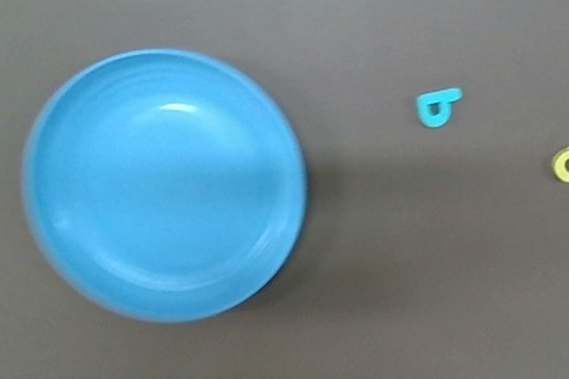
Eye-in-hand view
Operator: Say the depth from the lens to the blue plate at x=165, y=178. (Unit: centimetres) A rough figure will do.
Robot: 44cm
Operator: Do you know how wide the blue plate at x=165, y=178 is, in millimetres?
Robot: 199mm
